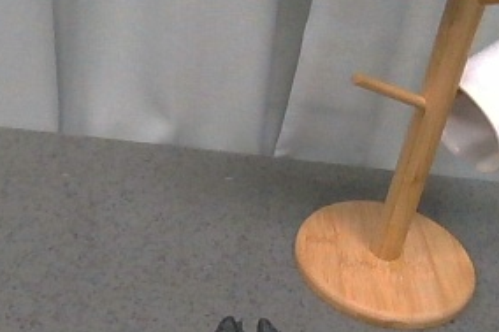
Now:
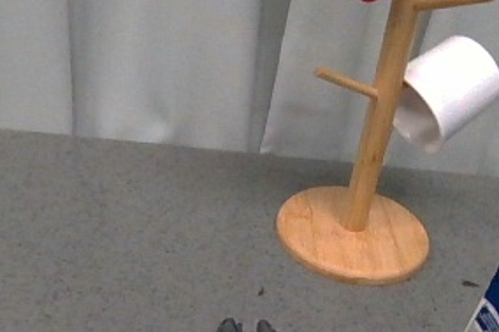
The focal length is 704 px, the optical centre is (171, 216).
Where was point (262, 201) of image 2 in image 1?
[278, 218]
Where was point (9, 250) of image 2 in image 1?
out of view
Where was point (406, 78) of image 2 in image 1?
[462, 84]
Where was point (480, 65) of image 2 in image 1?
out of view
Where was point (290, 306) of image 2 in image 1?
out of view
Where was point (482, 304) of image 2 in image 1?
out of view
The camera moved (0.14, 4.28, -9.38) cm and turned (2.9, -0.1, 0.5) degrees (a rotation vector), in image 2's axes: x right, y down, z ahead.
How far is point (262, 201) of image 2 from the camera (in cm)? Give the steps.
Same point in image 1: (278, 218)
Lens distortion: small
Corrected for the turn = (278, 218) rotated by (-2.9, 0.1, -0.5) degrees = (280, 253)
Disparity in y = 253 − 201 = 52 px
Pixels from centre = 253 − 216 = 37 px
Depth = (focal length × move down − pixels from centre × move ahead) / disparity = (704 × 4.28 − 37 × (-9.38)) / 52 = (3013.12 − (-347.06)) / 52 = 3360.18 / 52 = 64.6 cm
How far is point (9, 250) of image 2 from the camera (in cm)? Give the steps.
Same point in image 1: out of view, so can't triangulate
Depth by eye ≈ 56.9 cm
